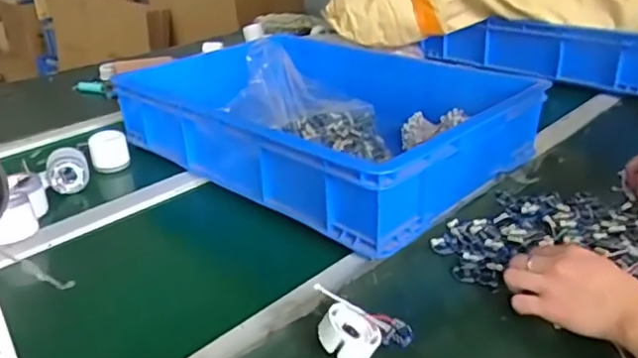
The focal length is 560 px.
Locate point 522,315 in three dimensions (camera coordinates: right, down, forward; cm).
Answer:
(20.1, 13.5, 55.7)

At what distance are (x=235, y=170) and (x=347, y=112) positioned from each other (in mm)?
221

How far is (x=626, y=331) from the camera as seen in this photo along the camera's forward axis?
49.0cm

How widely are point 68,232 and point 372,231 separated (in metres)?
0.406

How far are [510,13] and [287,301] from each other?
92.8cm

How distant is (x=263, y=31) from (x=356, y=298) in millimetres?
1195

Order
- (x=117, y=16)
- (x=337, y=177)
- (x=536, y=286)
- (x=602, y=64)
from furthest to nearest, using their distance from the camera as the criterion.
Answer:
1. (x=117, y=16)
2. (x=602, y=64)
3. (x=337, y=177)
4. (x=536, y=286)

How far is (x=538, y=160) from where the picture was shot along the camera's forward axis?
0.879m

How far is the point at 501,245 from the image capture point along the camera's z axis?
650mm

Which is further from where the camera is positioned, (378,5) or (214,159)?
(378,5)

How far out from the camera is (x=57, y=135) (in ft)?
3.586

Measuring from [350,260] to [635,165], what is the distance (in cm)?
40.6

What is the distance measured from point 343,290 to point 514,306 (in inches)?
6.72

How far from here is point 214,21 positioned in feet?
7.988

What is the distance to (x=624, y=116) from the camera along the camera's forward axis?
104.5 centimetres

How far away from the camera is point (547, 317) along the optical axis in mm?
545

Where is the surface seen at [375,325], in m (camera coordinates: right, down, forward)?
(0.054, 0.138, 0.527)

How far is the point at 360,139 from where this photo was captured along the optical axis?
854mm

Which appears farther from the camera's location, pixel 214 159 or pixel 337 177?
pixel 214 159

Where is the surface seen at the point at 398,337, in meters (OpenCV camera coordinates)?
(0.074, 0.147, 0.518)

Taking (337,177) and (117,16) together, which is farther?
(117,16)

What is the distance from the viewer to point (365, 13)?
1.235 metres

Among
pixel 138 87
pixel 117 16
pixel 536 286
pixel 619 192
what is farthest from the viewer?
pixel 117 16
